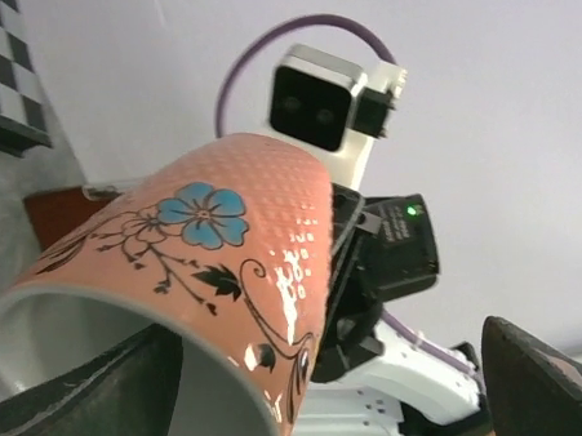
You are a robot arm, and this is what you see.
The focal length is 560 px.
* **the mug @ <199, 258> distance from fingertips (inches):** 1.6
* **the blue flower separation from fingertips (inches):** 1.8
